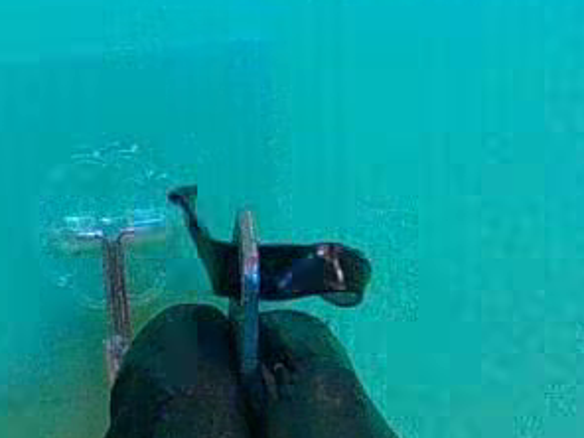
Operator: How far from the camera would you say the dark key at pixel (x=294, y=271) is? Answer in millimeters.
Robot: ~96 mm.
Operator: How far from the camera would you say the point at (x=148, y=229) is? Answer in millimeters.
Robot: ~126 mm.
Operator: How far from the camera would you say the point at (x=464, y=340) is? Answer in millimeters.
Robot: ~142 mm.
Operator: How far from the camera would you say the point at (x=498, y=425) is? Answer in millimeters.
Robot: ~147 mm.
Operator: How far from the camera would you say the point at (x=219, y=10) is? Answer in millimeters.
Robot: ~123 mm.
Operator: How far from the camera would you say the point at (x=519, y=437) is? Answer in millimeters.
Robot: ~148 mm.
